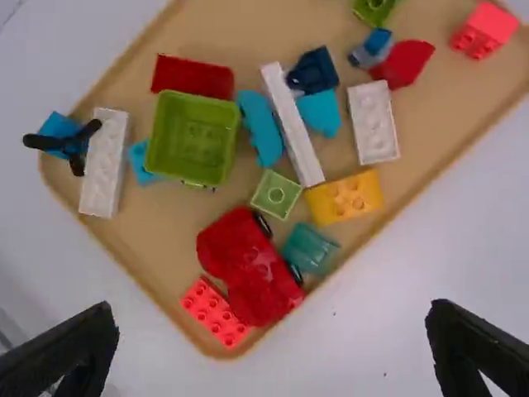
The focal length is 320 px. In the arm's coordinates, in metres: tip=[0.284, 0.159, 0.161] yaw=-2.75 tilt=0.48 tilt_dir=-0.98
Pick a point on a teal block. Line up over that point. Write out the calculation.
Teal block: pixel (310, 249)
Going straight down, the gripper lands at: (294, 246)
Error right in the image ≈ 0.013 m
Error up in the image ≈ -0.002 m
Image right, in the arm's axes = (cos(yaw), sin(yaw)) = (cos(-2.75), sin(-2.75)) = (-0.924, -0.382)
Image up, in the arm's axes = (-sin(yaw), cos(yaw)) = (0.382, -0.924)
Move = error right · image right + error up · image up = 0.013 · (-0.924, -0.382) + (-0.002) · (0.382, -0.924) = (-0.013, -0.003) m
Goal = tip + move = (0.284, 0.159) + (-0.013, -0.003) = (0.271, 0.156) m
Distance to move = √((-0.013)² + (-0.003)²) = 0.013 m
Lined up before moving (within 0.02 m)? 0.013 < 0.02, so yes
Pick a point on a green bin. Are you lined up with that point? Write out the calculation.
Green bin: pixel (192, 136)
Going straight down, the gripper lands at: (294, 246)
Error right in the image ≈ -0.085 m
Error up in the image ≈ 0.092 m
Image right, in the arm's axes = (cos(yaw), sin(yaw)) = (cos(-2.75), sin(-2.75)) = (-0.924, -0.382)
Image up, in the arm's axes = (-sin(yaw), cos(yaw)) = (0.382, -0.924)
Move = error right · image right + error up · image up = -0.085 · (-0.924, -0.382) + 0.092 · (0.382, -0.924) = (0.114, -0.053) m
Goal = tip + move = (0.284, 0.159) + (0.114, -0.053) = (0.398, 0.106) m
Distance to move = √(0.114² + (-0.053)²) = 0.126 m
Lined up (within 0.02 m)? 0.126 ≥ 0.02, so no
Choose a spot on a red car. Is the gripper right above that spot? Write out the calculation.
Red car: pixel (249, 265)
Going straight down, the gripper lands at: (294, 246)
Error right in the image ≈ -0.037 m
Error up in the image ≈ -0.013 m
Image right, in the arm's axes = (cos(yaw), sin(yaw)) = (cos(-2.75), sin(-2.75)) = (-0.924, -0.382)
Image up, in the arm's axes = (-sin(yaw), cos(yaw)) = (0.382, -0.924)
Move = error right · image right + error up · image up = -0.037 · (-0.924, -0.382) + (-0.013) · (0.382, -0.924) = (0.029, 0.026) m
Goal = tip + move = (0.284, 0.159) + (0.029, 0.026) = (0.313, 0.185) m
Distance to move = √(0.029² + 0.026²) = 0.039 m
Lined up (within 0.02 m)? 0.039 ≥ 0.02, so no
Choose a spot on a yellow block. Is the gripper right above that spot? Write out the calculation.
Yellow block: pixel (346, 199)
Going straight down, the gripper lands at: (294, 246)
Error right in the image ≈ 0.042 m
Error up in the image ≈ 0.039 m
Image right, in the arm's axes = (cos(yaw), sin(yaw)) = (cos(-2.75), sin(-2.75)) = (-0.924, -0.382)
Image up, in the arm's axes = (-sin(yaw), cos(yaw)) = (0.382, -0.924)
Move = error right · image right + error up · image up = 0.042 · (-0.924, -0.382) + 0.039 · (0.382, -0.924) = (-0.024, -0.052) m
Goal = tip + move = (0.284, 0.159) + (-0.024, -0.052) = (0.260, 0.107) m
Distance to move = √((-0.024)² + (-0.052)²) = 0.057 m
Lined up (within 0.02 m)? 0.057 ≥ 0.02, so no
